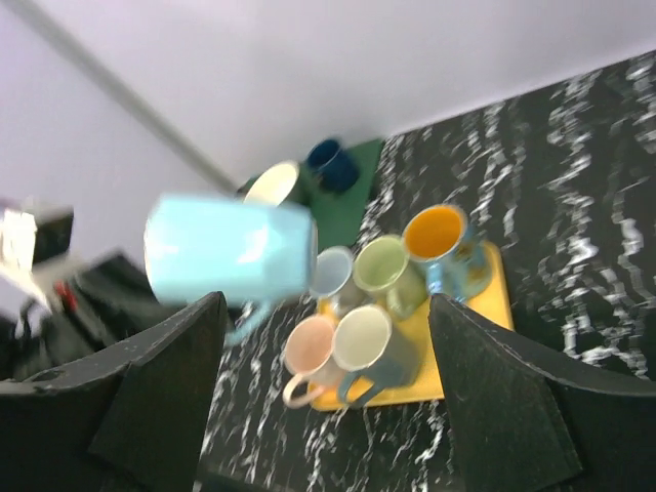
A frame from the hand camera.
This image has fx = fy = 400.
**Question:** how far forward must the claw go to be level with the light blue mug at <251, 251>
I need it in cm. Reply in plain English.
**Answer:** Ignoring sideways offset, the light blue mug at <251, 251> is ahead of the fingertips along the gripper's axis by 9.2 cm.

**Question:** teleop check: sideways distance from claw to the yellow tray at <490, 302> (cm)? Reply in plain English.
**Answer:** With respect to the gripper tips, the lateral displacement of the yellow tray at <490, 302> is 21.4 cm to the right.

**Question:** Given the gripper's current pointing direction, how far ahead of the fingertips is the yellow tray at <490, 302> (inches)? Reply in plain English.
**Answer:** Along the gripper's pointing direction, the yellow tray at <490, 302> lies ahead of the fingertips by 8.2 in.

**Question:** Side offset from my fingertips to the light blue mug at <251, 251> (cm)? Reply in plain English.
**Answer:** Relative to the jaws, the side-to-side position of the light blue mug at <251, 251> is 5.2 cm to the left.

